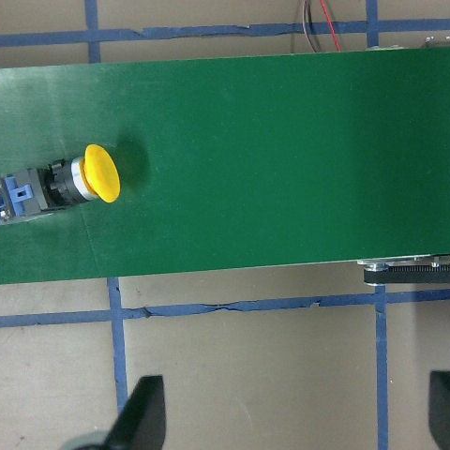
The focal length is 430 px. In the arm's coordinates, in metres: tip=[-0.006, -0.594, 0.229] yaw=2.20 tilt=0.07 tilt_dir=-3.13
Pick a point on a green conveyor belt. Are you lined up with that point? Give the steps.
Green conveyor belt: pixel (329, 157)
Going straight down, the gripper lands at: (265, 282)
Gap right in the image ≈ 0.042 m
Gap up in the image ≈ 0.102 m
Image right, in the arm's axes = (cos(yaw), sin(yaw)) = (cos(2.20), sin(2.20)) = (-0.589, 0.808)
Image up, in the arm's axes = (-sin(yaw), cos(yaw)) = (-0.808, -0.589)
Move = gap right · image right + gap up · image up = 0.042 · (-0.589, 0.808) + 0.102 · (-0.808, -0.589) = (-0.107, -0.026) m
New position = tip + move = (-0.006, -0.594) + (-0.107, -0.026) = (-0.113, -0.620) m
Distance to move = √((-0.107)² + (-0.026)²) = 0.110 m
Lined up (within 0.02 m)? 0.110 ≥ 0.02, so no
